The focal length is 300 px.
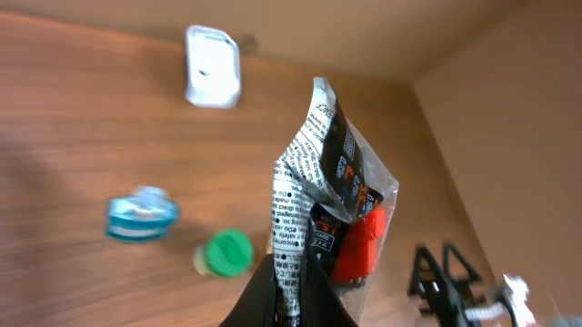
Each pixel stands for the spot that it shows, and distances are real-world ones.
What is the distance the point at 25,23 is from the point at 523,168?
3.764ft

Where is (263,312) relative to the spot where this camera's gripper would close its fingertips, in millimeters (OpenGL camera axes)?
(-5, 2, 33)

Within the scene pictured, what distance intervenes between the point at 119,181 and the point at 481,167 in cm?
95.4

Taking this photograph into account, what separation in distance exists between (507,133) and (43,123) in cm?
106.8

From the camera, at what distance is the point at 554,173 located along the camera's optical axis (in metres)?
0.750

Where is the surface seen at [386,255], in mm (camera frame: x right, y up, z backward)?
(220, -213, -682)

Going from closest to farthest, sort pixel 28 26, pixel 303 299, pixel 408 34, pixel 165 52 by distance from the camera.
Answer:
pixel 303 299
pixel 28 26
pixel 165 52
pixel 408 34

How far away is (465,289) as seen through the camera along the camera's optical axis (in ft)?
1.537

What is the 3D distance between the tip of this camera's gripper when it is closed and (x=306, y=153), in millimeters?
38

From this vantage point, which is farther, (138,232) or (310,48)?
(310,48)

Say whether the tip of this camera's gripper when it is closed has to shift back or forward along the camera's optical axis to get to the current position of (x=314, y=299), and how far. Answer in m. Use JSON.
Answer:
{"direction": "back", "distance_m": 0.030}

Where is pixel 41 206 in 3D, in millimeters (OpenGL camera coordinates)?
(-340, -58, -396)

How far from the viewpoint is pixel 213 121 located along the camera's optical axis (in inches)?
23.00

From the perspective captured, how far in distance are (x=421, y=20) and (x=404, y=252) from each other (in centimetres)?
59.3

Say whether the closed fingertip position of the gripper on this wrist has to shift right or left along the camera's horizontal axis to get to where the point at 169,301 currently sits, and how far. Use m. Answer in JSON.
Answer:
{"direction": "left", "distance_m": 0.178}

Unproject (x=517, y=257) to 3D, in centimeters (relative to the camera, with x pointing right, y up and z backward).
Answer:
(63.0, -26.1, -81.3)

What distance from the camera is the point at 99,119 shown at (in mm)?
476

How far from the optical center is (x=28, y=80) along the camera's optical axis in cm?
44.6

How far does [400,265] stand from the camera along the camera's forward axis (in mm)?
691

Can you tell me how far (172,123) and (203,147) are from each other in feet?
0.228

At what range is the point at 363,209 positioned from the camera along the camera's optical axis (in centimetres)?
12.8

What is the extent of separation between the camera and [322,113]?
0.106 metres

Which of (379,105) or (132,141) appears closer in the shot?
(132,141)

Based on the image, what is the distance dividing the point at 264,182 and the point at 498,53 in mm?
803

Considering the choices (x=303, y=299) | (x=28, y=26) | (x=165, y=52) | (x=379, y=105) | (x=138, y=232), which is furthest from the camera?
(x=379, y=105)

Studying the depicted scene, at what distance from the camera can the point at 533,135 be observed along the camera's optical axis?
0.786 meters
